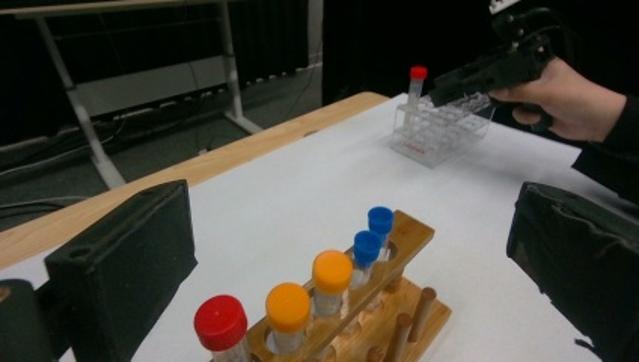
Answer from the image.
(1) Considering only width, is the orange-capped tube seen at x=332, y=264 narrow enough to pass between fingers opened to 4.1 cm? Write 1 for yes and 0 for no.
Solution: 1
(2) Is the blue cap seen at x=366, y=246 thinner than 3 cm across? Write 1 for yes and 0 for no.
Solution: 1
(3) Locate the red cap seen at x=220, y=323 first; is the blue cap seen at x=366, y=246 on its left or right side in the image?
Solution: right
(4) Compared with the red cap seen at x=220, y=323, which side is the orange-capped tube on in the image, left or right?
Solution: right
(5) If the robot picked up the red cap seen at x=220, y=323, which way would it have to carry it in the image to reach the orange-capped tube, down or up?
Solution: up
